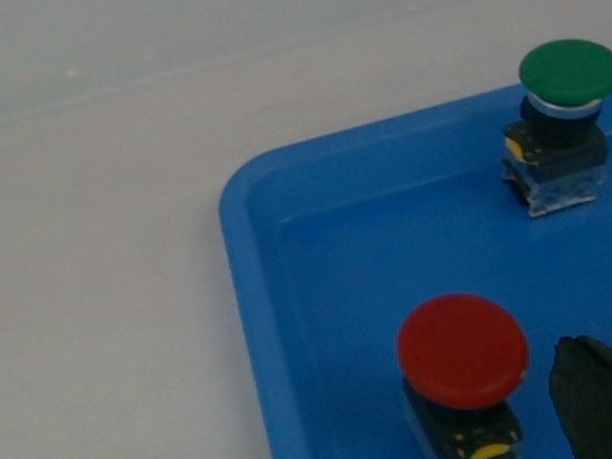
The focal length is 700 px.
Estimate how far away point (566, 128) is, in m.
0.286
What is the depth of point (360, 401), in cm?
28.2
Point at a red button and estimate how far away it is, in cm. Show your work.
Position in the image: (461, 346)
Edge pixels: (397, 351), (526, 351)
Size in pixels = 526 - 397 = 129 px
Actual size ≈ 3.7 cm
Distance = focal length × actual size / size in pixels = 700 × 3.7 / 129 = 20.1 cm
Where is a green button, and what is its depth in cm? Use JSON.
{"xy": [571, 71], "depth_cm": 27.8}
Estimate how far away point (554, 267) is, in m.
0.305
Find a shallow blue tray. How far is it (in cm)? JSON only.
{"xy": [351, 226], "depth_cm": 34.6}
